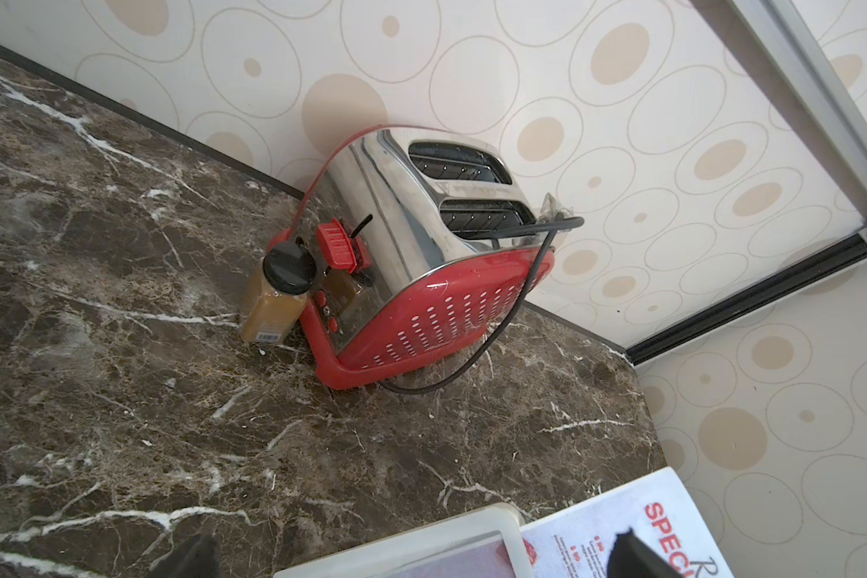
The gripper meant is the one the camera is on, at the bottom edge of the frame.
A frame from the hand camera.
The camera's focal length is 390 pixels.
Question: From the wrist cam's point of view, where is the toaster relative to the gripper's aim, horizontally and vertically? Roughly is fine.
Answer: 1 cm to the right, 2 cm up

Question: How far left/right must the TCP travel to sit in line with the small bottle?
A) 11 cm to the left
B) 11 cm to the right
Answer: A) 11 cm to the left

